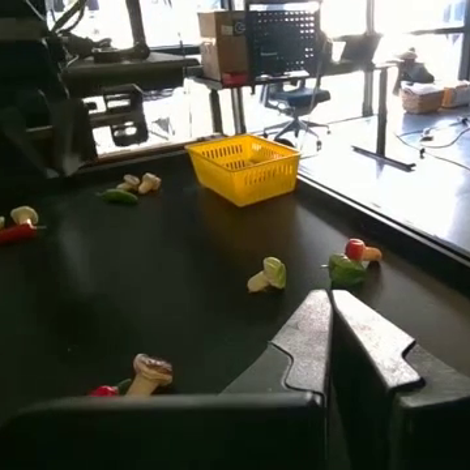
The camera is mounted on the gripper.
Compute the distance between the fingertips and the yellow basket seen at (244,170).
17.5 in.
